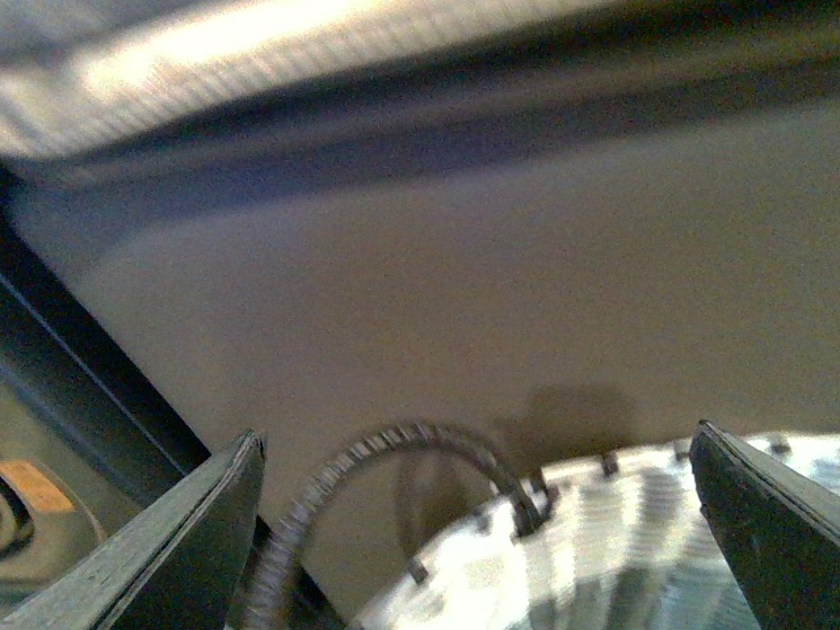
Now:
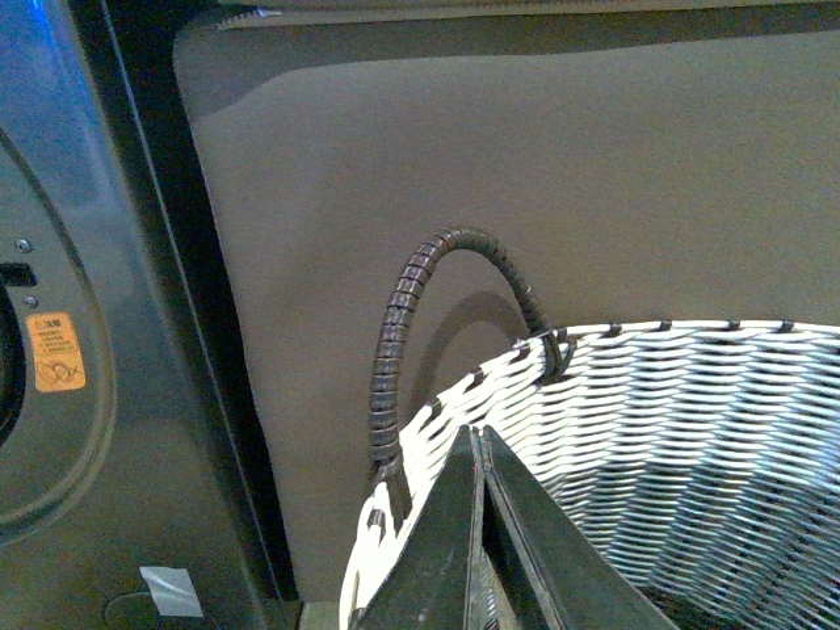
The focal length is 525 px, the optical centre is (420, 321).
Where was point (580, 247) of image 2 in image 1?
[554, 374]
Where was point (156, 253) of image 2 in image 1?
[84, 413]
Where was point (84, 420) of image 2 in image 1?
[90, 532]
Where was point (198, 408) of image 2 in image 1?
hidden
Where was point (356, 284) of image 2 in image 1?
[299, 418]
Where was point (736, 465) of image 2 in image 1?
hidden
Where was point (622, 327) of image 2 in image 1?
[619, 462]
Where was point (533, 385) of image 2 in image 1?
[507, 539]
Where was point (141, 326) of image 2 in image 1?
[98, 472]
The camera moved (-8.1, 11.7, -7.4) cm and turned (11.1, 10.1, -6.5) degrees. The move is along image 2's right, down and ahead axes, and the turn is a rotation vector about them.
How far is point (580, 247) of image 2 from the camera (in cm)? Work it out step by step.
Same point in image 1: (554, 374)
Lens distortion: small
Corrected for the turn = (554, 374) rotated by (-11.1, -10.1, 6.5) degrees = (449, 487)
Parallax in y = 487 − 247 = 240 px
Pixels from centre = 487 − 321 = 166 px
Depth = (focal length × move down − pixels from centre × move ahead) ÷ parallax = (525 × 11.7 − 166 × (-7.4)) ÷ 240 = (6142.5 − (-1228.4)) ÷ 240 = 7370.9 ÷ 240 = 30.7 cm
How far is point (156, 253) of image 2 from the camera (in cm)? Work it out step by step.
Same point in image 1: (84, 413)
Lens distortion: small
Corrected for the turn = (84, 413) rotated by (-11.1, -10.1, 6.5) degrees = (-106, 492)
Parallax in x = -106 − 156 = -262 px
Pixels from centre = -106 − 420 = -526 px
Depth = (focal length × move right − pixels from centre × move ahead) ÷ parallax = (525 × (-8.1) − (-526) × (-7.4)) ÷ (-262) = (-4252.5 − 3892.4) ÷ (-262) = -8144.9 ÷ (-262) = 31.1 cm
